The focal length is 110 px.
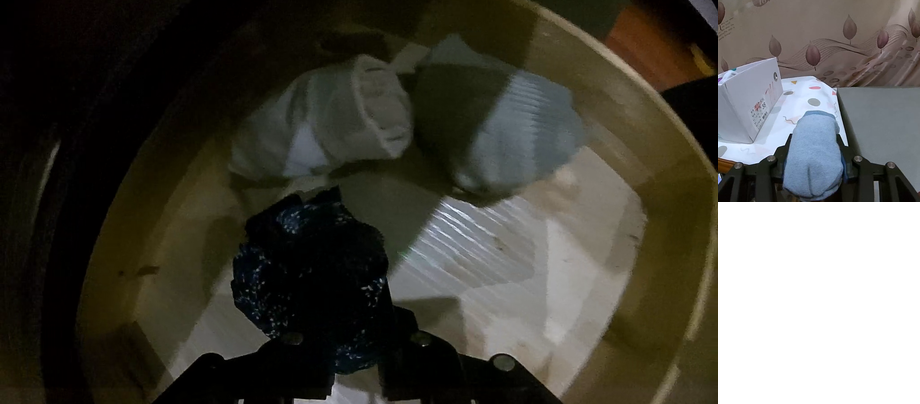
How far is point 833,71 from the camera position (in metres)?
0.465

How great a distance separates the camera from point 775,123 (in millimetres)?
212

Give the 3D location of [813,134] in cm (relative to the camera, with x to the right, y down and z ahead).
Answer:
(-0.4, 2.8, 9.1)

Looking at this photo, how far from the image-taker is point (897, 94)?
0.355 meters

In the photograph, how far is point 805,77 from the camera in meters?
0.445

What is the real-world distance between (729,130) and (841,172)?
0.193 m

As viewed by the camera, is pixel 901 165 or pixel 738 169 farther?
pixel 901 165

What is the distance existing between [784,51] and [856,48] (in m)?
0.281

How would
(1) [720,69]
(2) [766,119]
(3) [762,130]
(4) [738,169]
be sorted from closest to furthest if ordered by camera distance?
(4) [738,169] < (3) [762,130] < (2) [766,119] < (1) [720,69]

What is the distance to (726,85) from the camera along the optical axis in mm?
118

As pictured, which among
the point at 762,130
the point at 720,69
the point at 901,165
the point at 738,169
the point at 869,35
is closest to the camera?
the point at 738,169

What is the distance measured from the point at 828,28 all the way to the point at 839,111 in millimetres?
293

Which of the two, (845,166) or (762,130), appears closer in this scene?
(845,166)

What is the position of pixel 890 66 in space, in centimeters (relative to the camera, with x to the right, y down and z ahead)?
(31.3, -15.4, 41.7)

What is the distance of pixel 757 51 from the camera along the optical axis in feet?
1.307

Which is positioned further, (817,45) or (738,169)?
(817,45)

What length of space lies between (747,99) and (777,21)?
0.344 meters

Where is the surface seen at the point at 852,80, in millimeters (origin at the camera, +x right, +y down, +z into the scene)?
(133, -82, 441)

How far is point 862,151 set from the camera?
0.178m

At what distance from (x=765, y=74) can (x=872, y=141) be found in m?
0.273

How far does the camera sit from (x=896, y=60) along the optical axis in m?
0.404

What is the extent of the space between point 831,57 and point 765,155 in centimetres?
39.6

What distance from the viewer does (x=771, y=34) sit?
36.3 cm
